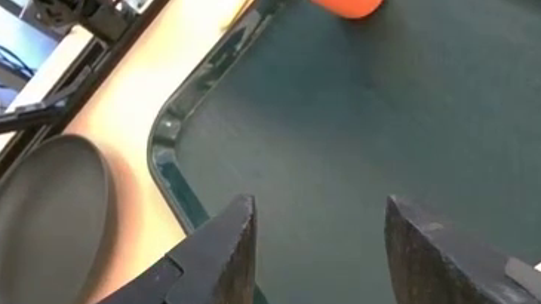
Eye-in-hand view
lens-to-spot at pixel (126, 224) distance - 52.4cm.
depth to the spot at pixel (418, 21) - 41.0cm.
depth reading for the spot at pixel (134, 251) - 50.2cm.
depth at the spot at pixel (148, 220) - 50.7cm.
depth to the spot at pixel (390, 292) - 33.4cm.
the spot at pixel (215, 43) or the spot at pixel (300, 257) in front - The spot at pixel (300, 257).
